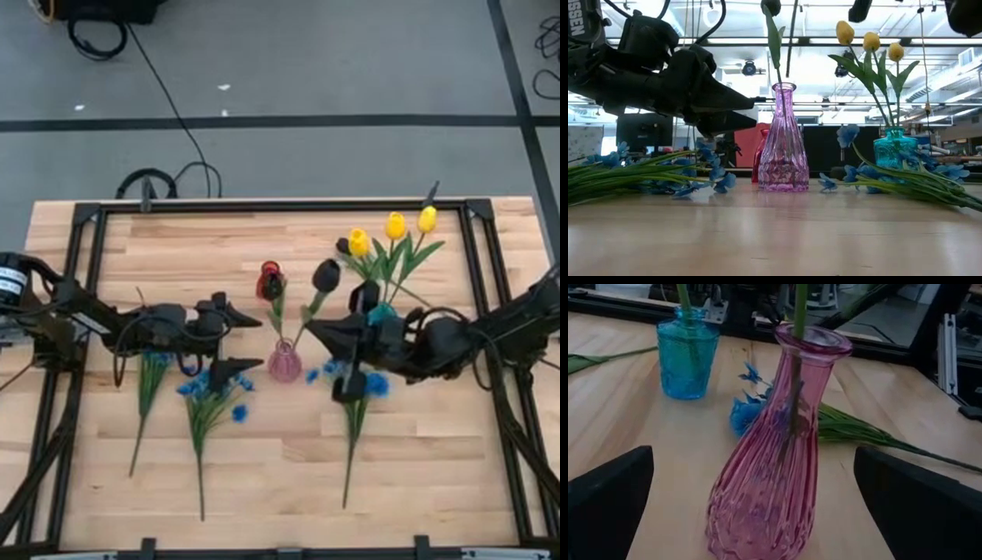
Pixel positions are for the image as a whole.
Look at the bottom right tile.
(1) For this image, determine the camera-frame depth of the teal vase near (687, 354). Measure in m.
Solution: 0.314
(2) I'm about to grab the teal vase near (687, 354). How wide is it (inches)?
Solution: 2.4
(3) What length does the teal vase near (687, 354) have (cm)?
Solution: 10.6
